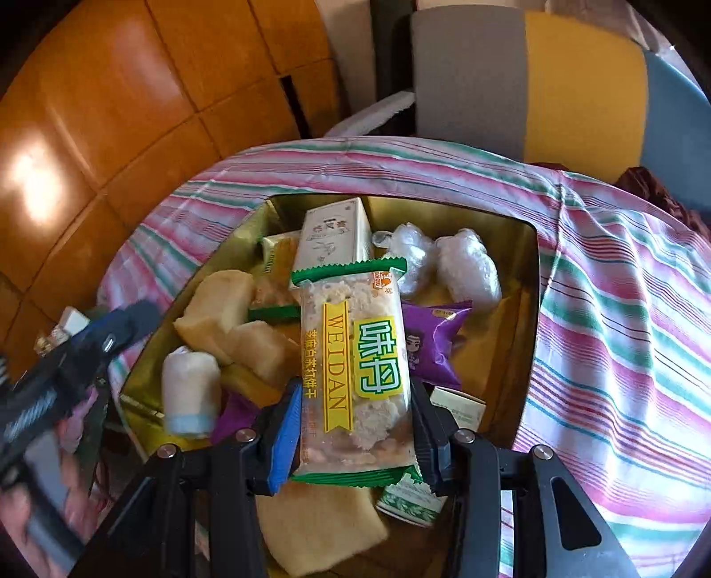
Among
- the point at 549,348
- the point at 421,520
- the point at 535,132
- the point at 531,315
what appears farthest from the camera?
the point at 535,132

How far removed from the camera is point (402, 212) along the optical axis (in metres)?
0.23

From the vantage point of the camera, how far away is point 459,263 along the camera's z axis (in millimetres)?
174

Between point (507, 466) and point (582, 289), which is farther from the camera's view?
point (582, 289)

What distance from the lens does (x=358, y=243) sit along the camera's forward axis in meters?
0.19

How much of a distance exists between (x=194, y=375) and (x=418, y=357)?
16.1 cm

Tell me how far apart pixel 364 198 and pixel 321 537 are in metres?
0.25

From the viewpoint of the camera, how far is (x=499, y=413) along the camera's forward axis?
13.5 centimetres

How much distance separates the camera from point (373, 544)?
0.312ft

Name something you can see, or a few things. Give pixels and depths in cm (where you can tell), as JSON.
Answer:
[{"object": "cracker packet", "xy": [356, 369], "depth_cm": 10.6}, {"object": "gold tin", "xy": [531, 311]}]

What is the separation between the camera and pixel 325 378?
0.11 metres

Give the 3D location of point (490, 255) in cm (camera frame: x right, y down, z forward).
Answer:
(11.5, -4.6, 20.5)

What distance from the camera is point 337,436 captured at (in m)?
0.09

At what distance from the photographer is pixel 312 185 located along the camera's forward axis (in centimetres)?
37.0

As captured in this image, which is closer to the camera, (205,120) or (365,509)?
(365,509)

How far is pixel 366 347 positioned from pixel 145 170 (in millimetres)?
865

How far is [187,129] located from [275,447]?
0.94 m

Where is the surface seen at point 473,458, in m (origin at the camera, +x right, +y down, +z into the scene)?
(0.034, 0.042, 0.063)
